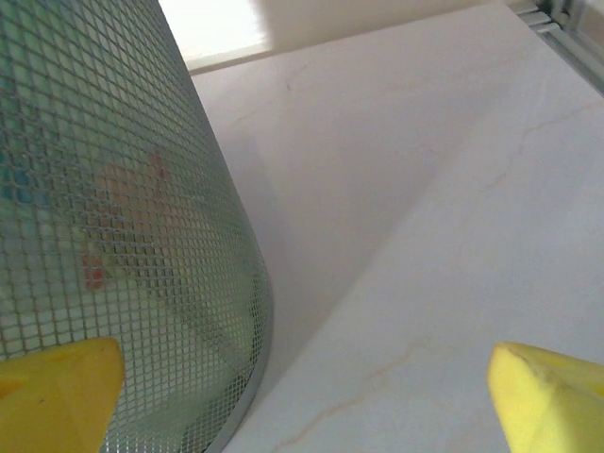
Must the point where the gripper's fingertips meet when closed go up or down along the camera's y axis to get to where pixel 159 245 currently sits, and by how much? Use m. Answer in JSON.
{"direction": "up", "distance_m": 0.027}

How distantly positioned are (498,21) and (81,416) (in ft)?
1.523

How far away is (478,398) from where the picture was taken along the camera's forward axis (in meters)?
0.172

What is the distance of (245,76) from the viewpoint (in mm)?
419

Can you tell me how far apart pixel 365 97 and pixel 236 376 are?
0.269 metres

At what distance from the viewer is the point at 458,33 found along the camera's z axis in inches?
14.96

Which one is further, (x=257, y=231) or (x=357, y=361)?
(x=257, y=231)

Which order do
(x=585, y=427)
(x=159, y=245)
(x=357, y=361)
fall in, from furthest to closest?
(x=357, y=361)
(x=159, y=245)
(x=585, y=427)

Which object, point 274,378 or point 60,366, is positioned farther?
point 274,378

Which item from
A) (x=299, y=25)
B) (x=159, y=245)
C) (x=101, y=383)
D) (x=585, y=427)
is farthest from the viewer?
(x=299, y=25)

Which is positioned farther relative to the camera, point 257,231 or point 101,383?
point 257,231

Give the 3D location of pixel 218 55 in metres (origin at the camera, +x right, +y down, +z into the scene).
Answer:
(-0.102, -0.215, 0.462)

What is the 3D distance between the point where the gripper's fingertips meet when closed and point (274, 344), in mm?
123

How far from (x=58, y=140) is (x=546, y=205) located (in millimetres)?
255

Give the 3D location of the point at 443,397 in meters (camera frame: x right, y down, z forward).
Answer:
(0.068, 0.082, 0.176)

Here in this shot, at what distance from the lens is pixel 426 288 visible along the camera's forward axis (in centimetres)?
21.3

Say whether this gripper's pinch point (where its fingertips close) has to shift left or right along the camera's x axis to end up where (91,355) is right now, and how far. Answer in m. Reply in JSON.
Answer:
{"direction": "left", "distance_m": 0.048}

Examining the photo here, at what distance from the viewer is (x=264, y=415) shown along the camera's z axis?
18.9 cm

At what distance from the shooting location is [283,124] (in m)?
0.345

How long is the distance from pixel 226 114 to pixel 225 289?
26.0 centimetres

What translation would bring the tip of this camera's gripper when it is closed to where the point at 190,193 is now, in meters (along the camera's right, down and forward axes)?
(-0.043, -0.046, 0.046)

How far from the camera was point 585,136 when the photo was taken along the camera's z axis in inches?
10.14

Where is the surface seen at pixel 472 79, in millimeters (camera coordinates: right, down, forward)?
(153, -130, 326)

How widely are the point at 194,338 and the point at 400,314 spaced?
4.55 inches

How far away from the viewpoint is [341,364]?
0.196m

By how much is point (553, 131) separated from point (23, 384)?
0.324 m

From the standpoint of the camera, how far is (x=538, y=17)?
1.242 ft
